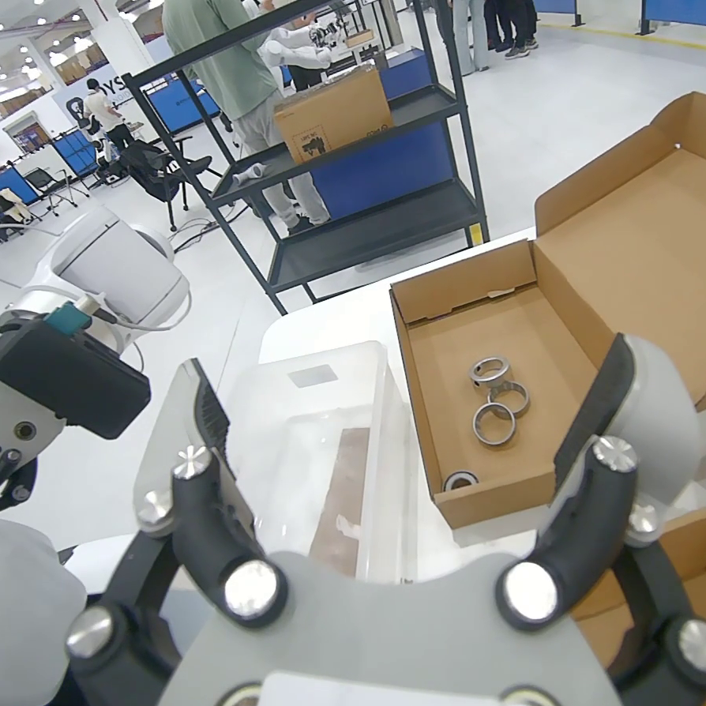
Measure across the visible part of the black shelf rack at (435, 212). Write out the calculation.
Real size ≈ 75.1 cm
Opposite edges: (277, 9), (384, 255)
Size in the image = sqrt((384 - 277)^2 + (255 - 9)^2) = 268 px
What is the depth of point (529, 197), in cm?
207.2
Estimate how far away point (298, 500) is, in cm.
43.0
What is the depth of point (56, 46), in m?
5.137
